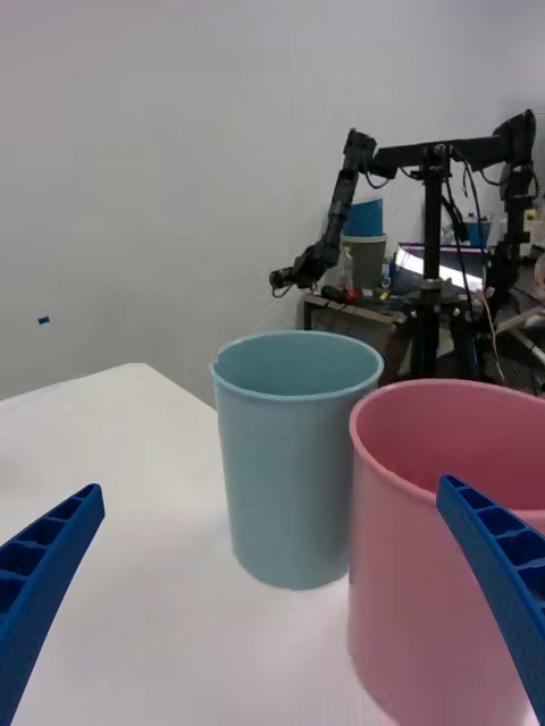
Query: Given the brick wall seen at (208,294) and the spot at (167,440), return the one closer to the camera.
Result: Not in frame.
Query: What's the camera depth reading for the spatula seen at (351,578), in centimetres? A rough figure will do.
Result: No spatula in this image.
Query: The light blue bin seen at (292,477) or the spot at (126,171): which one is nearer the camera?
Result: The light blue bin seen at (292,477).
